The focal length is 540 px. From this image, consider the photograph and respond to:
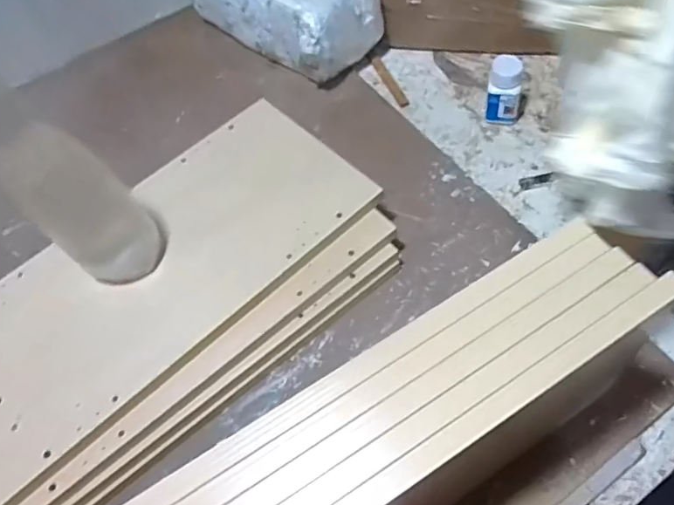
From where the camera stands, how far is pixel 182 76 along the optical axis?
78.5cm

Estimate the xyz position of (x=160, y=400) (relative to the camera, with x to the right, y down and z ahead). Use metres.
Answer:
(-0.153, 0.131, 0.480)

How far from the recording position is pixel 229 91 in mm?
767

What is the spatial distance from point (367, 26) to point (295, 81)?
121 mm

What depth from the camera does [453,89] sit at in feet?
2.391

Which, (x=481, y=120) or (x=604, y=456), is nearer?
(x=604, y=456)

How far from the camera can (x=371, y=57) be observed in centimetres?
77.8

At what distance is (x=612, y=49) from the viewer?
0.977 feet

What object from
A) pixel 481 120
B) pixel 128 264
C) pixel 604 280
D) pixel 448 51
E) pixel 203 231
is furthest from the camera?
pixel 448 51

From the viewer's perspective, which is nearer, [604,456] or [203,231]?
[604,456]

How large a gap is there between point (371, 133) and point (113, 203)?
12.61 inches

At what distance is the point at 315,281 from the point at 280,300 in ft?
0.126

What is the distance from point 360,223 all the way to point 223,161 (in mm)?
182

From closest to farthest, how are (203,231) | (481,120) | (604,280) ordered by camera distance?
(604,280) < (203,231) < (481,120)

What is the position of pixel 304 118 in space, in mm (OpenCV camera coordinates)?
(-38, -170, 714)

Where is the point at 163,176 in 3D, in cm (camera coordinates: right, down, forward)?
(-17.9, -7.8, 60.2)

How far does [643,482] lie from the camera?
16.60 inches

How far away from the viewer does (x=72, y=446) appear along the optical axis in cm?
46.0

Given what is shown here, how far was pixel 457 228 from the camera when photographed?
585 millimetres

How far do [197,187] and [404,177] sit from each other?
23.2 centimetres

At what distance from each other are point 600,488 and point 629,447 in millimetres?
46

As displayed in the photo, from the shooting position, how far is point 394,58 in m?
0.779

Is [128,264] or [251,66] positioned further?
[251,66]
